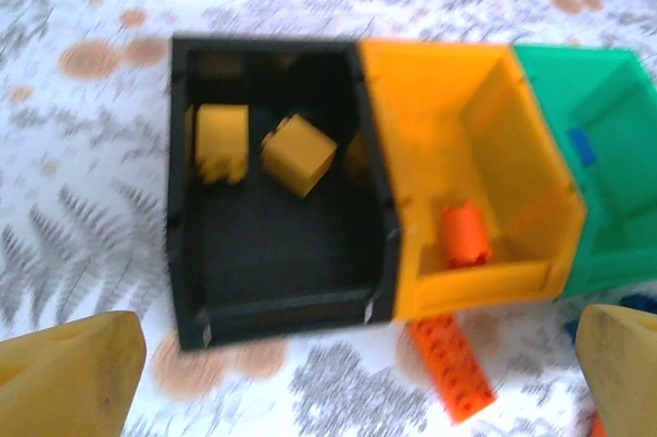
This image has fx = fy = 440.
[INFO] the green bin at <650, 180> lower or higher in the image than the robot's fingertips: higher
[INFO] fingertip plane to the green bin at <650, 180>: 9.3 in
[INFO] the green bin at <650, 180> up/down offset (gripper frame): down: 3.4 in
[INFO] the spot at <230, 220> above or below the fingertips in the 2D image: above
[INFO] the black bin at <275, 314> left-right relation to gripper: left
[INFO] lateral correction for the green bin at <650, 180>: right: 9.3 in
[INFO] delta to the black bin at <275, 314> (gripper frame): left: 1.7 in, down: 4.1 in, forward: 4.3 in
